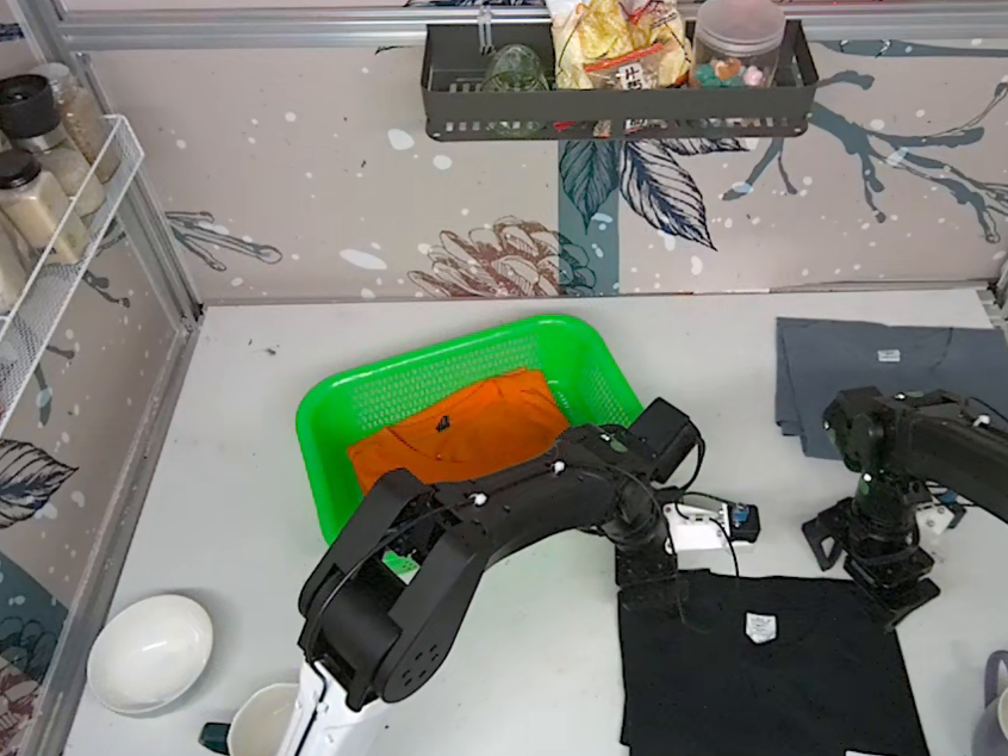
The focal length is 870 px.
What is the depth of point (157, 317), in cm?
124.0
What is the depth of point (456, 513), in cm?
57.7
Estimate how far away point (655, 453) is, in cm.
79.2
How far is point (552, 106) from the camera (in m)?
0.892
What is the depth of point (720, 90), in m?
0.889
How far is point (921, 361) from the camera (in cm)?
114.0
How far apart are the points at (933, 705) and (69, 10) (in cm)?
116.0
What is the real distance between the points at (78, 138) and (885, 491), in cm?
85.1
